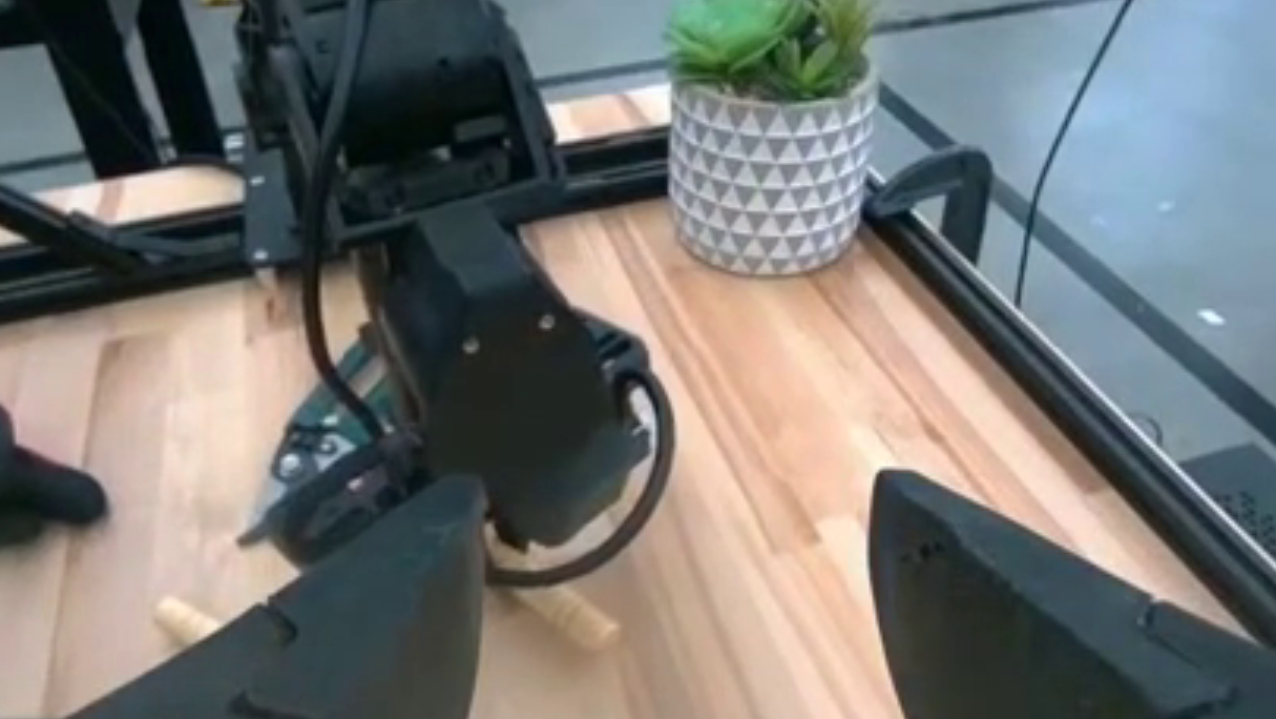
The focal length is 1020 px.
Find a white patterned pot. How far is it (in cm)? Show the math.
Location: (767, 162)
Edges: (669, 175), (864, 175)
Span in the image = 864 - 669 = 195 px
Real span ~ 12.6 cm
Depth = focal length * real span / span in the image = 1020 * 12.6 / 195 = 65.9 cm
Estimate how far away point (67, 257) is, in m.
0.681
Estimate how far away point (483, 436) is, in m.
0.325
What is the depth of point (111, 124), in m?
1.154
